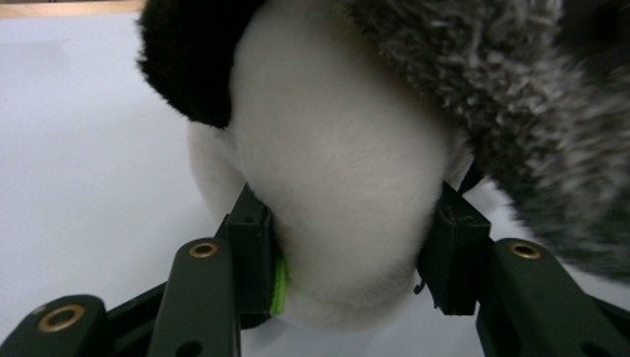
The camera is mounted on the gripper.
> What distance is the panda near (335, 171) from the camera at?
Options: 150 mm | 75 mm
75 mm
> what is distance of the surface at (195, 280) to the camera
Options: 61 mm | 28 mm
61 mm
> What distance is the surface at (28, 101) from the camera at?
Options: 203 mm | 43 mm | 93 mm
203 mm
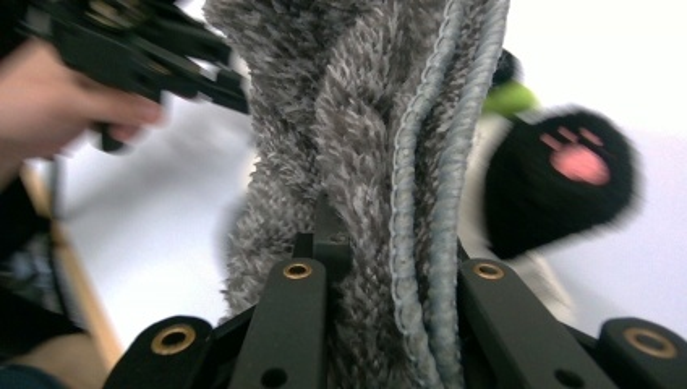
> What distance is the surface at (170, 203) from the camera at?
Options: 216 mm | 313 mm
313 mm
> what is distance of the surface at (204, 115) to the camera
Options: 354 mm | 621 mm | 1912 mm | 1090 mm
354 mm
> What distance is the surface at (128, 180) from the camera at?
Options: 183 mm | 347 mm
347 mm
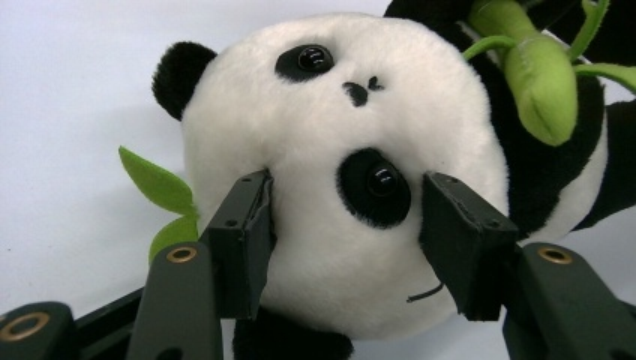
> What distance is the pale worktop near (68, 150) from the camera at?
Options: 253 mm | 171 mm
171 mm
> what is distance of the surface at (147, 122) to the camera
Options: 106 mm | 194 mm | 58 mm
194 mm
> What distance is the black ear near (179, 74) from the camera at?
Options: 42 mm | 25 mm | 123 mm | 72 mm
123 mm
